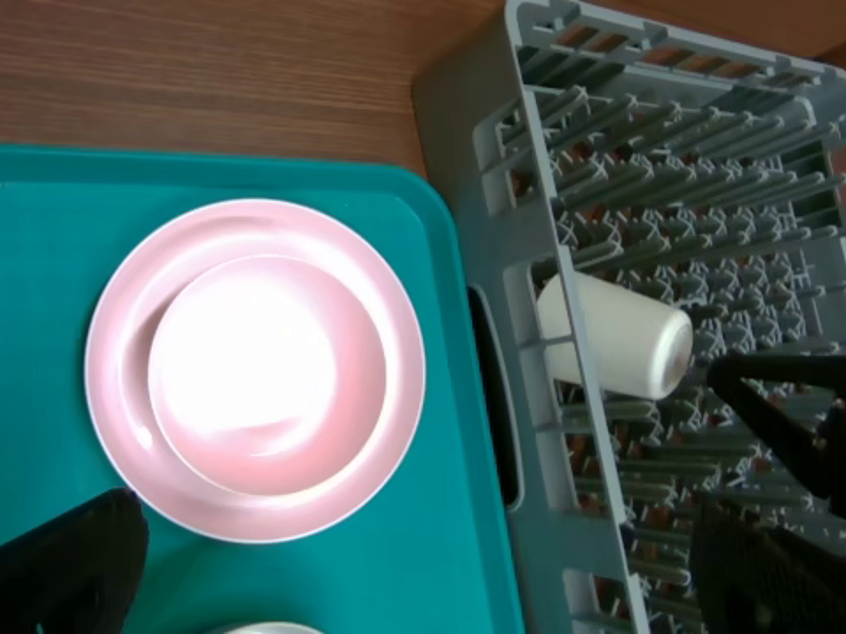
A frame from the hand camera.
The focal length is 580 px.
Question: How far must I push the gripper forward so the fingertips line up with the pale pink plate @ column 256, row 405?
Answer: The remaining forward travel before the fingers are even with the pale pink plate @ column 256, row 405 is 19.3 centimeters.

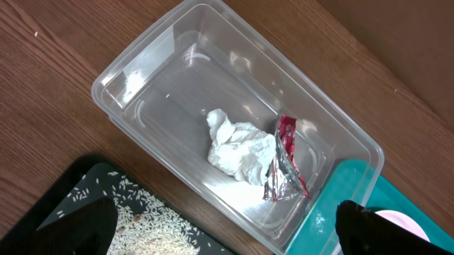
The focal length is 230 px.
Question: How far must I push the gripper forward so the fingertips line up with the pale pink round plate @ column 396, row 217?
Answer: The remaining forward travel before the fingers are even with the pale pink round plate @ column 396, row 217 is 20.9 centimeters.

